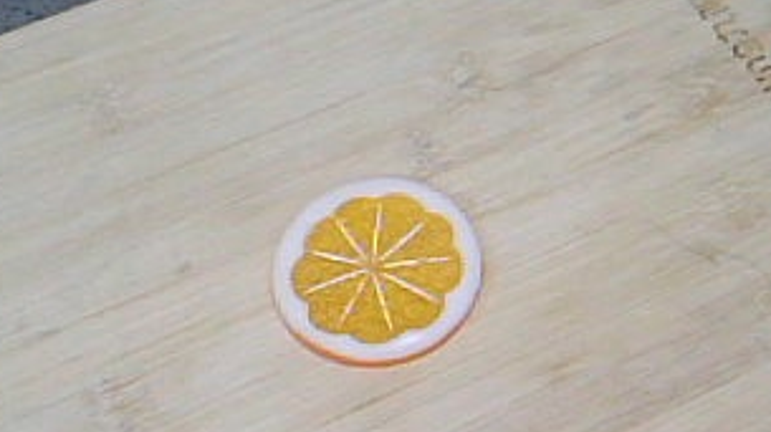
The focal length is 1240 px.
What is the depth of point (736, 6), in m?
0.381
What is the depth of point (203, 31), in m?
0.384
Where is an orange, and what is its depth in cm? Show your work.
Position in the image: (377, 264)
Edges: (276, 270), (479, 270)
Apparent size = 479 - 276 = 203 px
Real size: about 5.5 cm
Distance from the camera = focal length * real size / apparent size = 1240 * 5.5 / 203 = 33.6 cm
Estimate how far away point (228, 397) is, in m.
0.320
